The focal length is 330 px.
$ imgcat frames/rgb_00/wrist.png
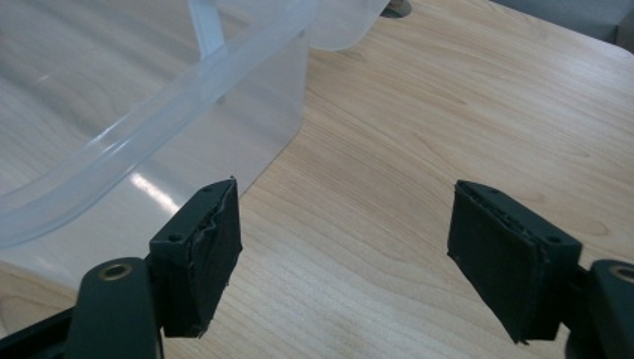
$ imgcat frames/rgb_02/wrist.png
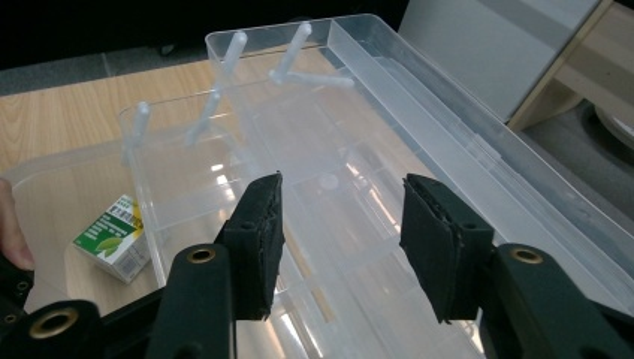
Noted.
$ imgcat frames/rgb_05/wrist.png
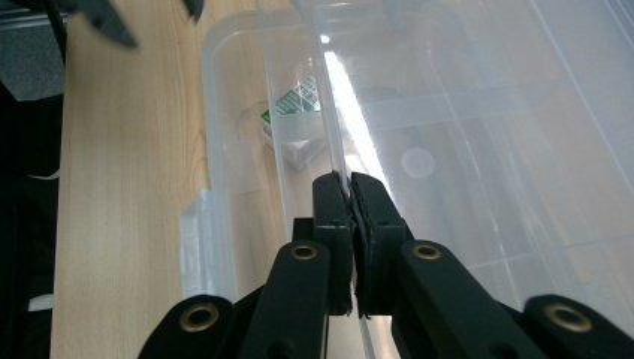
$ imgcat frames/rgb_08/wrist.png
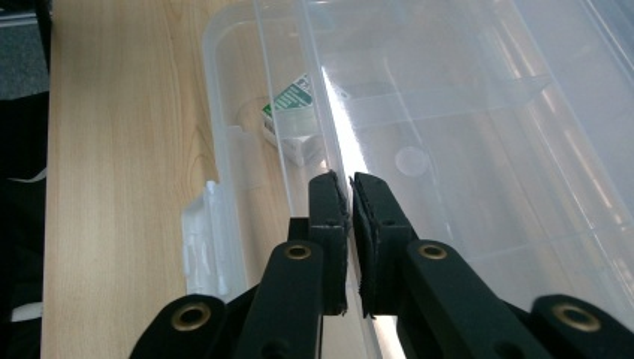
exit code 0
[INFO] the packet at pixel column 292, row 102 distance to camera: 0.276 m.
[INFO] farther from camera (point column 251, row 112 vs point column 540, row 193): Point column 251, row 112.
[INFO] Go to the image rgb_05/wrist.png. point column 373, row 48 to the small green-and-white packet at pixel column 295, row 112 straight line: 0.084 m.
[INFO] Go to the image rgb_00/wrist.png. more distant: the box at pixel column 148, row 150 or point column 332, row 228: Point column 332, row 228.
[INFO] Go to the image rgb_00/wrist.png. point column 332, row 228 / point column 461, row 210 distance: 0.107 m.
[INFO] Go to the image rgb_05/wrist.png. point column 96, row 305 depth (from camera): 0.251 m.
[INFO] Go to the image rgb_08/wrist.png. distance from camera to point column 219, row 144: 0.191 m.
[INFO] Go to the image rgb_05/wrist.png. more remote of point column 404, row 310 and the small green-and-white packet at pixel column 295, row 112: The small green-and-white packet at pixel column 295, row 112.
